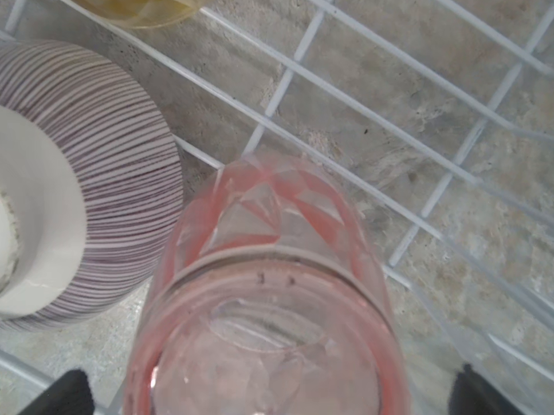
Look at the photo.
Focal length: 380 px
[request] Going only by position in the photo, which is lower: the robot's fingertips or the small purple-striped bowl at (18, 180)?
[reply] the robot's fingertips
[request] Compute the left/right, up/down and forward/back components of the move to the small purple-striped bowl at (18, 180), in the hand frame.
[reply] left: 72 mm, up: 35 mm, forward: 40 mm
